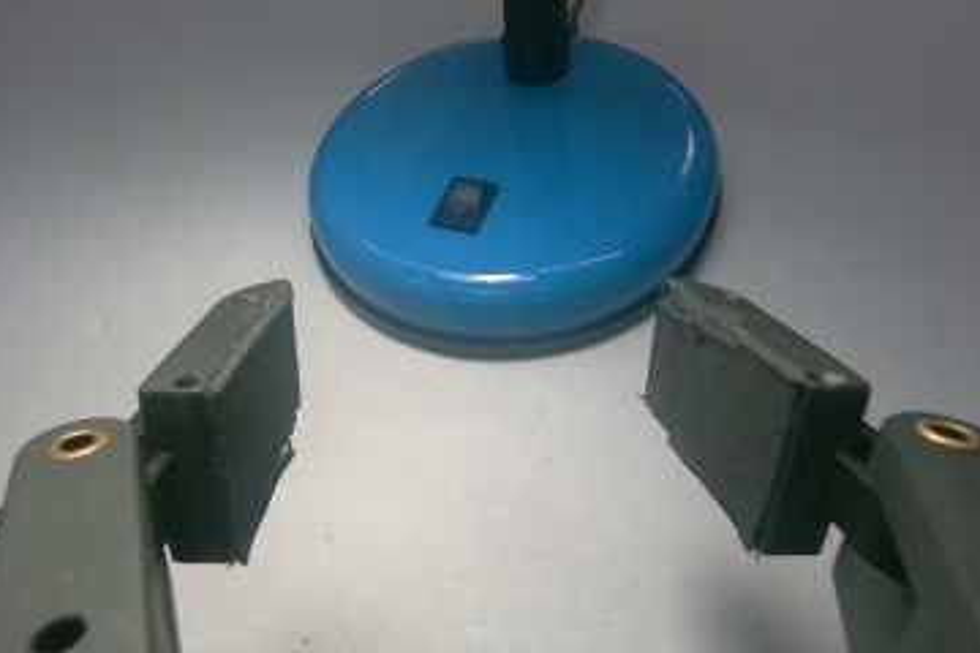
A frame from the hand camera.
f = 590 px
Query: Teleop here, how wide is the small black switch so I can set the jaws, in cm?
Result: That'd be about 1.5 cm.
